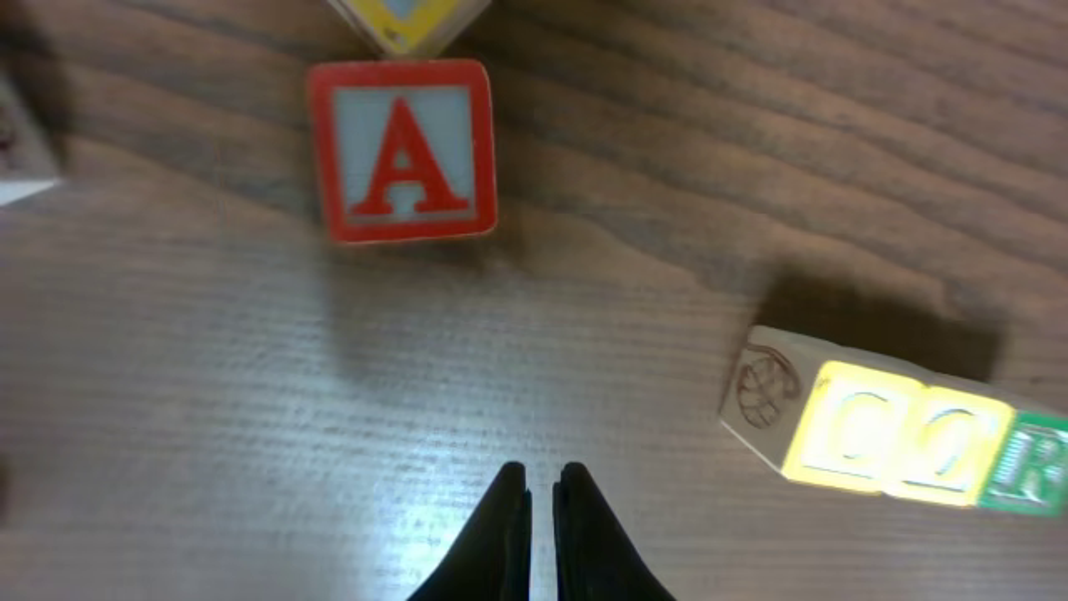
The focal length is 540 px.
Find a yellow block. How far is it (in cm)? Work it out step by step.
Location: (861, 399)
Edges: (830, 484), (875, 369)
Size in pixels = √((875 - 830)² + (484 - 369)²) = 123 px
Physical size ≈ 3.0 cm
Distance from the camera = focal length · physical size / size in pixels = 540 · 3.0 / 123 = 13.2 cm
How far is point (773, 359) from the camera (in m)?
0.14
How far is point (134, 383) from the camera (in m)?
0.12
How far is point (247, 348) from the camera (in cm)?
12.4
